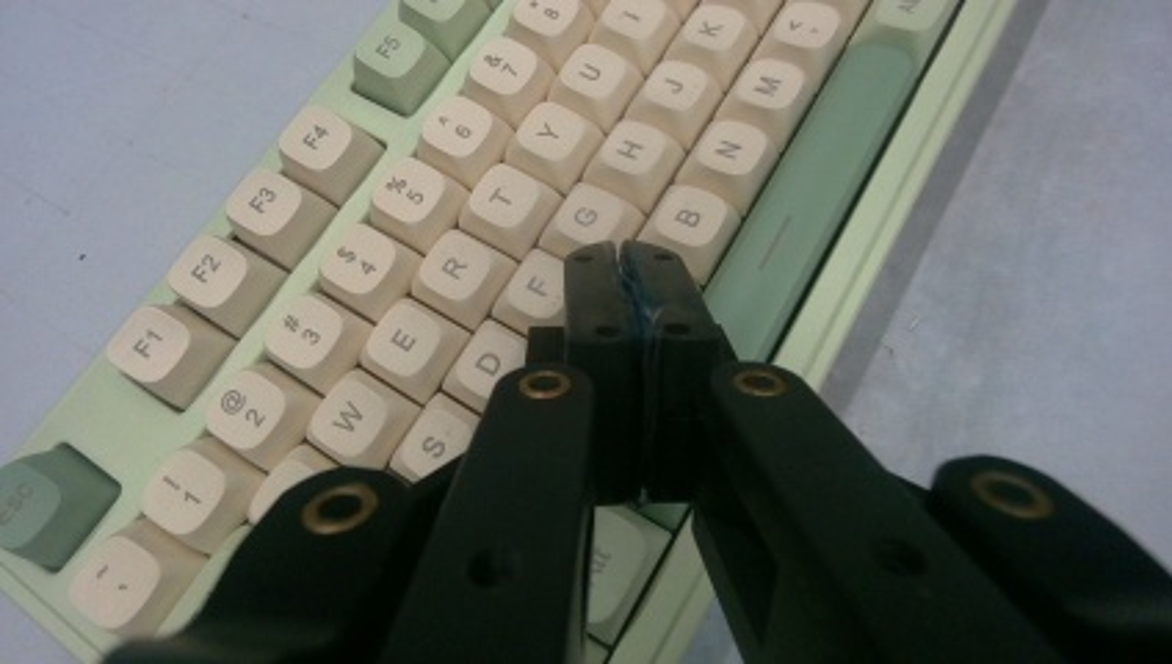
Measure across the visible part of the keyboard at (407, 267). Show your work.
Physical size ≈ 22.9 cm
Endpoints: (58, 401), (991, 46)
Size in pixels = √((991 - 58)² + (401 - 46)²) = 998 px
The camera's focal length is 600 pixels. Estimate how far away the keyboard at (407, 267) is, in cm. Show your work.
Distance from the camera = focal length × physical size / size in pixels = 600 × 22.9 / 998 = 13.8 cm
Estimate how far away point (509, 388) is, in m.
0.077
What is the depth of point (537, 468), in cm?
6.4
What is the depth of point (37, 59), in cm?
22.1
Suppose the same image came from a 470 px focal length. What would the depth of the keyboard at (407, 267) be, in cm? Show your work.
Distance from the camera = focal length × physical size / size in pixels = 470 × 22.9 / 998 = 10.8 cm
